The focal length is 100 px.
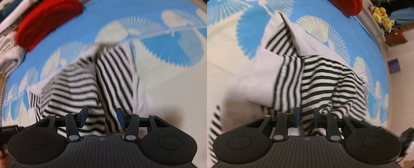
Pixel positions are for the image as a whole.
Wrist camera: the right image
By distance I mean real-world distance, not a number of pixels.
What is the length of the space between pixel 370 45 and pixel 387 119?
2.535 ft

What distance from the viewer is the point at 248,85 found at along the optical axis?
0.161m

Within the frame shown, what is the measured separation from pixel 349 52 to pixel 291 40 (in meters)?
0.303

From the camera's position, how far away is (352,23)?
531mm

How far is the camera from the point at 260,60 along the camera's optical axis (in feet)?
0.568

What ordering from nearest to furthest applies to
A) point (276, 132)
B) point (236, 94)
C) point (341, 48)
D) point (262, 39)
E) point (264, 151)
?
1. point (264, 151)
2. point (276, 132)
3. point (236, 94)
4. point (262, 39)
5. point (341, 48)

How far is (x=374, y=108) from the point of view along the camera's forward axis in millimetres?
487

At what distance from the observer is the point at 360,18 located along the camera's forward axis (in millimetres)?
729

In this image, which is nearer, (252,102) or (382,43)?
(252,102)

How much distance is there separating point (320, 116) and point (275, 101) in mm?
105

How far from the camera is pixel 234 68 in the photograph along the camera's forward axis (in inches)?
5.83

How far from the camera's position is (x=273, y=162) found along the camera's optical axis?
37 mm

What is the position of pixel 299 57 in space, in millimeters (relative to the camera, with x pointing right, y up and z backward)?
(-20, 65, -215)

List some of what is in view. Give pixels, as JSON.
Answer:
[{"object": "striped garment", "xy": [323, 82]}]

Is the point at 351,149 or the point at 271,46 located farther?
the point at 271,46

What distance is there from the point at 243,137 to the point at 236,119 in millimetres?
128

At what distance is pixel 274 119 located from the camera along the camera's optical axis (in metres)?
0.089

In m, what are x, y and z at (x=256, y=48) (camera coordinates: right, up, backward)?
(-0.114, 0.084, -0.180)
